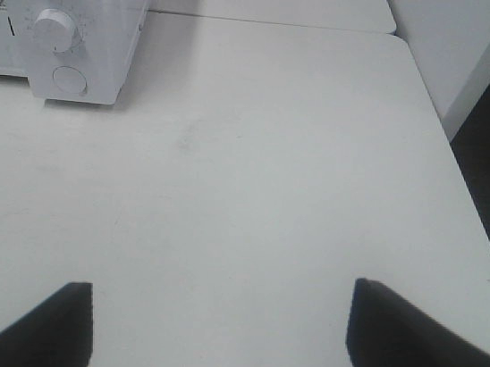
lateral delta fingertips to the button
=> left by 15.6 centimetres
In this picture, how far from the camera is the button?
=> 49.0 centimetres
